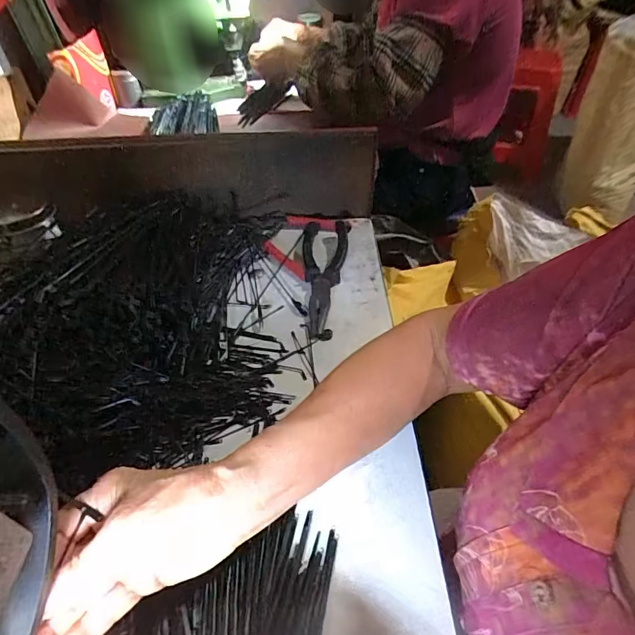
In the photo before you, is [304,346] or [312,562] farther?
[304,346]

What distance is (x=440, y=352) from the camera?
0.333 meters

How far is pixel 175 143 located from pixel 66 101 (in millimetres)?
430

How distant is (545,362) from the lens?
0.272 m

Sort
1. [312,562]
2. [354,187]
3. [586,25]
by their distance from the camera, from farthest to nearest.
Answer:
[586,25], [354,187], [312,562]

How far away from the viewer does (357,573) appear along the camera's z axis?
0.958 ft

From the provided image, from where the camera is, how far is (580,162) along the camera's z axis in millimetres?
1598

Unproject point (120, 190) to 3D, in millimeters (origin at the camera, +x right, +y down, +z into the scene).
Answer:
(-247, -160, 543)

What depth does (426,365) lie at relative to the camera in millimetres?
328

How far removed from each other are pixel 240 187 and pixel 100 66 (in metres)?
0.527

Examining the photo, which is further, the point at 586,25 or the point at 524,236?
the point at 586,25

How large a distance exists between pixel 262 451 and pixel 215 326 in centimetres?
20.5

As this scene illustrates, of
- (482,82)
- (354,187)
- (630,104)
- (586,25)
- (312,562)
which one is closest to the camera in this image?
(312,562)

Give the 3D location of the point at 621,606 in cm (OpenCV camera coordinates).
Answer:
(12.4, 11.8, 17.6)

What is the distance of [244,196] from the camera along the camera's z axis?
0.569m

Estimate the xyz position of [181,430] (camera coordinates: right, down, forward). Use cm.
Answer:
(-11.4, 9.5, 36.2)

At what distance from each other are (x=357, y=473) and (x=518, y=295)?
0.174 metres

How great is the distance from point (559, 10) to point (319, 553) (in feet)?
8.561

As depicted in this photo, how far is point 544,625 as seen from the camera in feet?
0.683

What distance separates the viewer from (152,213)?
1.693 feet

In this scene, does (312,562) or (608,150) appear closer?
(312,562)

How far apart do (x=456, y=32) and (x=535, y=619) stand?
76.6 cm

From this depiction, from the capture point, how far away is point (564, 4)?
2.019 meters
